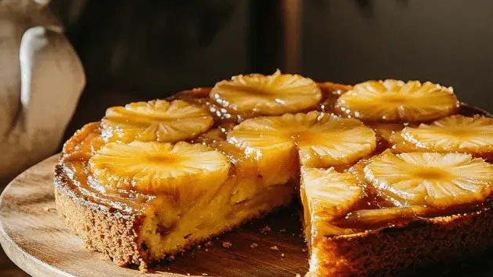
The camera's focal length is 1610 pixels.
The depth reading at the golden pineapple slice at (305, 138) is 0.863 m.
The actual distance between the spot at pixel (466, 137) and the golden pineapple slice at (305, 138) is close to 0.086 m.
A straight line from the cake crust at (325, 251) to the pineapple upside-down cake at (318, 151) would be 0.098 m long.
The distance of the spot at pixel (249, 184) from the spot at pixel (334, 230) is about 0.095 m.
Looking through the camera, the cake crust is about 0.762 m away.
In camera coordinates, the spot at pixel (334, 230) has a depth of 0.767 m.
